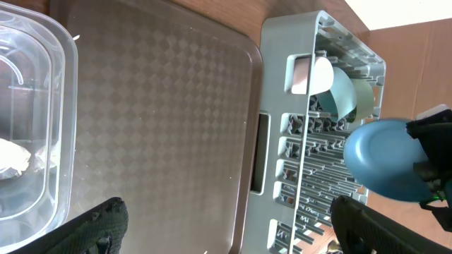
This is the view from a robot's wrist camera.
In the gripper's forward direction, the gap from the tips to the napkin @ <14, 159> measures 8 cm.
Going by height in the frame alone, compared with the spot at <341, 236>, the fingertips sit higher.
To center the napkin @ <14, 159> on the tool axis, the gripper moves 17 cm to the left and 3 cm down.
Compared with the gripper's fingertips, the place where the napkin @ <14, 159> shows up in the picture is higher.
